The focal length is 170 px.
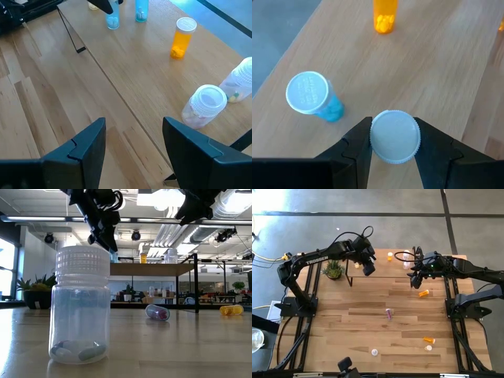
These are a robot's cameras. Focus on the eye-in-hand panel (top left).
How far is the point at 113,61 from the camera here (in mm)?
282

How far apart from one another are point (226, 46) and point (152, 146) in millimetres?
232

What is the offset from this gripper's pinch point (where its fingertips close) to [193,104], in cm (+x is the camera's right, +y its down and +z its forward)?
(6.5, -0.8, 7.7)

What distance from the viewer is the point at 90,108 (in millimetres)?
404

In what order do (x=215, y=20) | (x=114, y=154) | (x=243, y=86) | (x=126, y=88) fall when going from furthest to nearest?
(x=215, y=20) > (x=114, y=154) > (x=126, y=88) > (x=243, y=86)

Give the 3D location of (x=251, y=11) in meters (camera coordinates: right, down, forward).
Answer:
(1.231, -0.815, 1.697)

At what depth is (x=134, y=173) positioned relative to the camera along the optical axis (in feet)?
1.106

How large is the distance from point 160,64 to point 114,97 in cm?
17.2

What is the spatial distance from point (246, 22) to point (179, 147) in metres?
2.041

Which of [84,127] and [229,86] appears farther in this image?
[84,127]

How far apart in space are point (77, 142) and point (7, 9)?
635 millimetres

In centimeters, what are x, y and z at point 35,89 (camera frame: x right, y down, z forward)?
(-23.4, -1.3, 43.5)

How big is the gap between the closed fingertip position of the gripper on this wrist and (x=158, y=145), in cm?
12.1

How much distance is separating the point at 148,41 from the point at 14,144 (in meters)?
0.360

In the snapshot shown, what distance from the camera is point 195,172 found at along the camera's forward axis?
0.071m

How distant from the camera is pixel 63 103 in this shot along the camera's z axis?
0.413 meters

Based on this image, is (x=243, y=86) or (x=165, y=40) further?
(x=165, y=40)

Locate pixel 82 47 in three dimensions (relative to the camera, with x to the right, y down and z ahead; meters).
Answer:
(-0.127, -0.136, 0.489)

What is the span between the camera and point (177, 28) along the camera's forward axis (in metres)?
0.228

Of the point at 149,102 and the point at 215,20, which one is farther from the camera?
the point at 215,20

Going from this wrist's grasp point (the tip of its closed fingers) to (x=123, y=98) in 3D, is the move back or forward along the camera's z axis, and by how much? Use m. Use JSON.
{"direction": "forward", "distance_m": 0.140}

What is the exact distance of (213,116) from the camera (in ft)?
0.608

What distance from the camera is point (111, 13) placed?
28.0 cm

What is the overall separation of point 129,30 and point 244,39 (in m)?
1.666

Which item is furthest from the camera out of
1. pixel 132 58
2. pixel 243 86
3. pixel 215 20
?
pixel 215 20

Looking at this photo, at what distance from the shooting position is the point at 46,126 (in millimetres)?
387

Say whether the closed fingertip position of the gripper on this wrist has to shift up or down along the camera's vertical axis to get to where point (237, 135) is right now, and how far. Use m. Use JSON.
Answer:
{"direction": "down", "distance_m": 0.033}
